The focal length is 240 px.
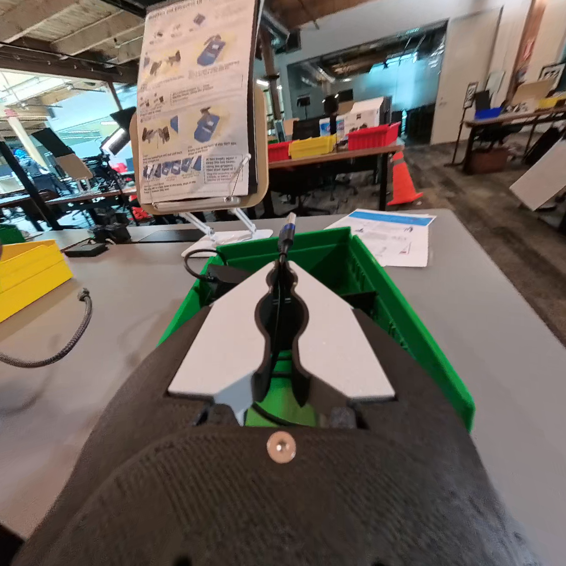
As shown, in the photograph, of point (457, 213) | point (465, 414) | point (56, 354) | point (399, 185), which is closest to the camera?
point (465, 414)

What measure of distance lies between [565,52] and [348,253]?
28.595ft

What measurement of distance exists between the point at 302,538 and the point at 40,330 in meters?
0.610

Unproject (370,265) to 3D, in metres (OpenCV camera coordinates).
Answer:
(0.101, -0.021, 0.273)

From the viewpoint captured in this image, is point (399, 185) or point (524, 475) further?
point (399, 185)

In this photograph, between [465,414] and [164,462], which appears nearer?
[164,462]

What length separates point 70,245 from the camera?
2.915ft

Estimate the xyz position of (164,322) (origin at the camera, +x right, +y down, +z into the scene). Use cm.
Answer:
(-20.1, 6.7, 40.1)

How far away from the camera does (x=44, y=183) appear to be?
12.491ft

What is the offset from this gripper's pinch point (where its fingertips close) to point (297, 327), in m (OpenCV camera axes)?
(0.018, 0.068, 0.137)

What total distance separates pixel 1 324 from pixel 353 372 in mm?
722

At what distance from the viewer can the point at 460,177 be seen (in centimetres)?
341.9

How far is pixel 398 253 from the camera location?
470mm

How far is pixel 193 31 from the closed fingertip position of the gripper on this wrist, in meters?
0.655

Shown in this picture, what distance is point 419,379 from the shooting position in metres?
0.068

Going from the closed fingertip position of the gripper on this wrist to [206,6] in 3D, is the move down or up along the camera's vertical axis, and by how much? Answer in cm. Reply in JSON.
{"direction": "up", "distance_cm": 56.6}

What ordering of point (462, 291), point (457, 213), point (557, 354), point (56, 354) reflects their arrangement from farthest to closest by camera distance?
point (457, 213), point (56, 354), point (462, 291), point (557, 354)

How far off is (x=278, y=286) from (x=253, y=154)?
0.421 metres

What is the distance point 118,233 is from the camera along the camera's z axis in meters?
0.822

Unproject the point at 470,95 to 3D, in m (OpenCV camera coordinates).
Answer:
(2.840, -2.844, 3.594)

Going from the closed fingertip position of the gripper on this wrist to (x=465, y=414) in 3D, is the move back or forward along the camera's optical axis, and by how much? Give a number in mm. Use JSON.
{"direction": "back", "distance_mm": 22}

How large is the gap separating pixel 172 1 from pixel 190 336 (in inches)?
32.13

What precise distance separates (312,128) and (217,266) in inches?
107.00

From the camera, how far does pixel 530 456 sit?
0.182 meters

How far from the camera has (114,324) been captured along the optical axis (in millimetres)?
422

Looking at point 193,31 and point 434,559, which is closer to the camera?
point 434,559

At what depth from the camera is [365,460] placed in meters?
0.048
